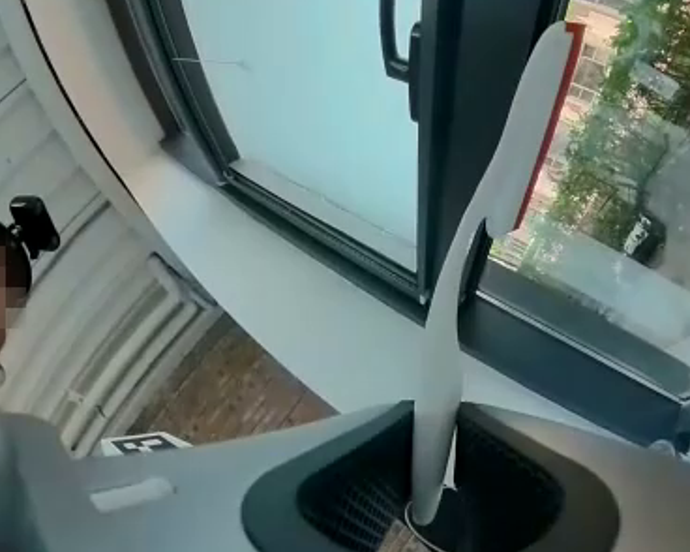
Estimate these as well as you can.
larger camera distance pixel 216,124 or pixel 602,271: pixel 216,124
distance camera to pixel 585,286: 38.0 centimeters
measured depth of pixel 422,427: 9.4 centimeters
pixel 638,310 camera distance: 31.6 centimeters
pixel 199,231 camera range: 94.1 centimeters
pixel 458,47 distance from viewpoint: 19.8 centimeters
